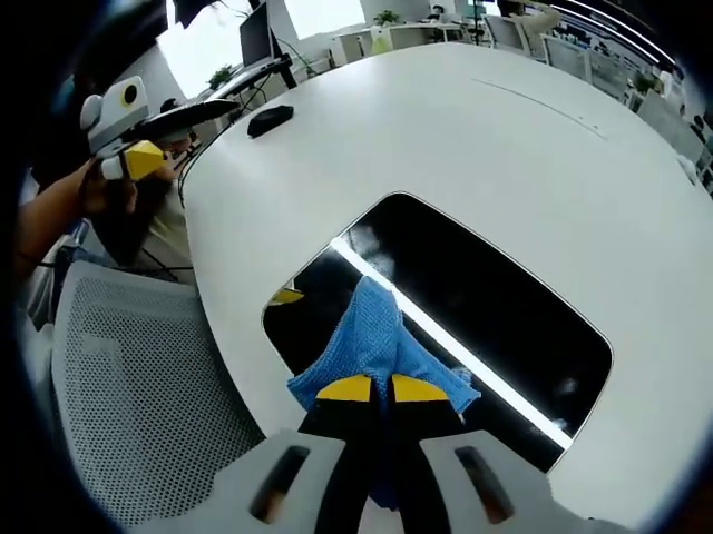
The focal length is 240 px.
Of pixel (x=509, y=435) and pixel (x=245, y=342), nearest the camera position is pixel (x=509, y=435).
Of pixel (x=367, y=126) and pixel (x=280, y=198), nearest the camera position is pixel (x=280, y=198).
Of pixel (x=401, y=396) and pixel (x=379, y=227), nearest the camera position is pixel (x=401, y=396).
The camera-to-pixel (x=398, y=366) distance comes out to 10.6 cm.
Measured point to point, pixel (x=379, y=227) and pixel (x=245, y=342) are 14.2 cm apart.
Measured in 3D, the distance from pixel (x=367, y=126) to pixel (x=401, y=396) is 31.2 cm.
